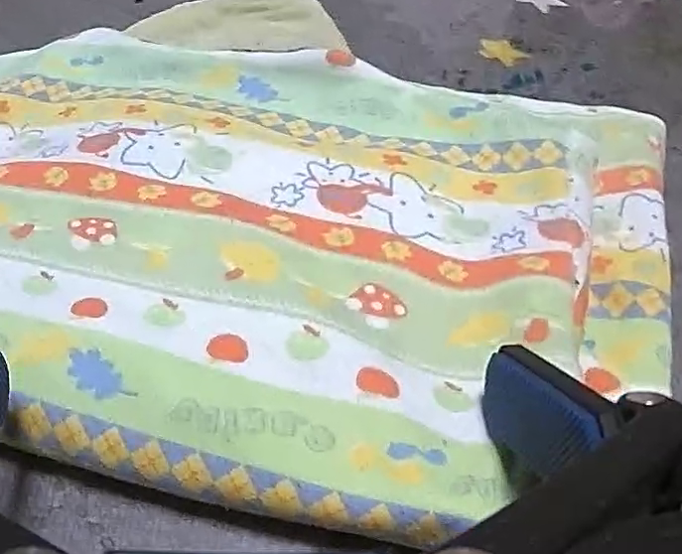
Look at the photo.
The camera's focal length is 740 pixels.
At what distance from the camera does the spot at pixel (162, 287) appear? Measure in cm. 17.7
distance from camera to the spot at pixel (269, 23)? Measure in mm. 277
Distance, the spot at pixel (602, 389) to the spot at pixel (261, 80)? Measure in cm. 15.2
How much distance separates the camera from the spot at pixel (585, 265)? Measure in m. 0.186
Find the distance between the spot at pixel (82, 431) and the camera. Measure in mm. 153
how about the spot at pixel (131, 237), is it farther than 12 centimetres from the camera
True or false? true
